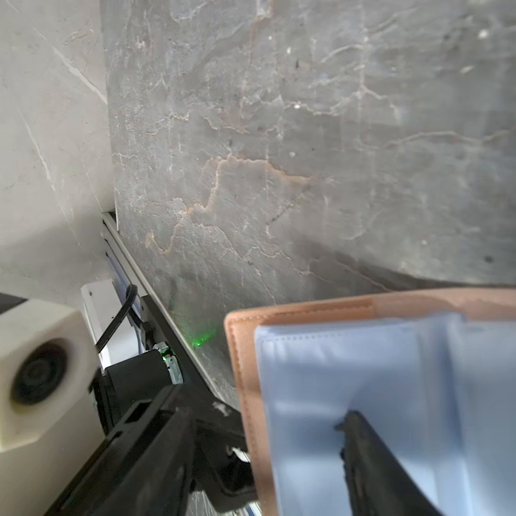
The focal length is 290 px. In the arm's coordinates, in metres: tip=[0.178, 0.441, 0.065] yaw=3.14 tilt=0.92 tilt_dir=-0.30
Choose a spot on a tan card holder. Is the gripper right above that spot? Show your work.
Tan card holder: at (484, 303)
Where the gripper would land: (295, 404)
Offset right in the image ≈ 0.041 m
Offset up in the image ≈ 0.039 m
Image right, in the arm's axes = (cos(yaw), sin(yaw)) = (cos(3.14), sin(3.14)) = (-1.000, 0.002)
Image up, in the arm's axes = (-sin(yaw), cos(yaw)) = (-0.002, -1.000)
Move = offset right · image right + offset up · image up = 0.041 · (-1.000, 0.002) + 0.039 · (-0.002, -1.000) = (-0.041, -0.039) m
New position = tip + move = (0.178, 0.441) + (-0.041, -0.039) = (0.137, 0.402) m
Length of the move = √((-0.041)² + (-0.039)²) = 0.057 m
Lined up (within 0.02 m)? 0.057 ≥ 0.02, so no
